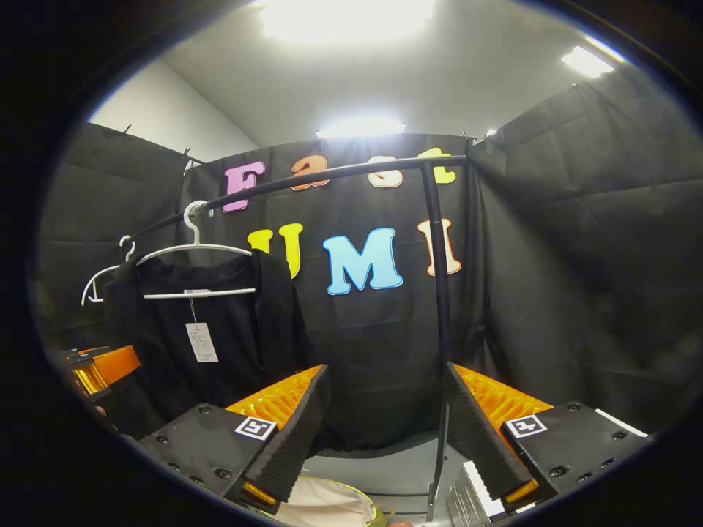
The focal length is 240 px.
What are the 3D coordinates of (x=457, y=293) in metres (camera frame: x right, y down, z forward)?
(0.468, 0.150, 0.956)

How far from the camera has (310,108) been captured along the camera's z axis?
245.8 cm

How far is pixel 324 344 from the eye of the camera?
0.963m

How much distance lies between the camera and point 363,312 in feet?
3.215

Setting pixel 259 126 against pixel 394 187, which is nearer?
pixel 394 187

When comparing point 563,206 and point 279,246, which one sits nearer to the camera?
point 563,206

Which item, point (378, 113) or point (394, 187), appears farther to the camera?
point (378, 113)

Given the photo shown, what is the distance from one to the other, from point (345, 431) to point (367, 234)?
42.78 inches

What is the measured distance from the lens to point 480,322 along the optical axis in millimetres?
918

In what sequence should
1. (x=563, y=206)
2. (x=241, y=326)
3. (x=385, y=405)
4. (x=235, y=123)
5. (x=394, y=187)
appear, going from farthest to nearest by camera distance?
(x=235, y=123), (x=394, y=187), (x=385, y=405), (x=563, y=206), (x=241, y=326)

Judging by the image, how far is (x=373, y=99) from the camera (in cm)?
228.9

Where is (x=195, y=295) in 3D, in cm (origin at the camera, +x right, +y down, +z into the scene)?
(-29.3, 6.3, 35.9)

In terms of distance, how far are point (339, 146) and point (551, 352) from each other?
1.567m

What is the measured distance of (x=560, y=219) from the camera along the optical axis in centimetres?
54.4

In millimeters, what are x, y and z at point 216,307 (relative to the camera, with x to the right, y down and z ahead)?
(-262, 92, 387)

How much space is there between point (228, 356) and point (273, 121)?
3545mm

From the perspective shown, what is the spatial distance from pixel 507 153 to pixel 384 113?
2516 millimetres

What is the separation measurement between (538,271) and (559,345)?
0.328m

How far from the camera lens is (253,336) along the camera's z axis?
0.396 metres

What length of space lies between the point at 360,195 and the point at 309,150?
51.6 centimetres

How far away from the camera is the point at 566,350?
0.480 metres

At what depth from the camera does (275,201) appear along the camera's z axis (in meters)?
1.156

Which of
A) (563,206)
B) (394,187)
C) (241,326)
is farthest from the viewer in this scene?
(394,187)
